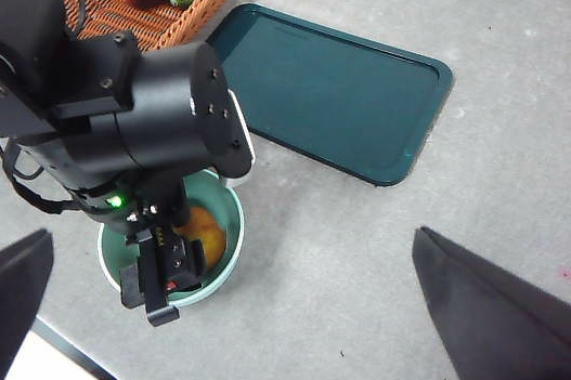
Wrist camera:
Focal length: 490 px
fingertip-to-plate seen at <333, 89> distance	415 millimetres.
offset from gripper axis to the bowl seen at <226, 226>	Left 5 millimetres / down 157 millimetres.
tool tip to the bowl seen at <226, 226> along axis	250 millimetres.
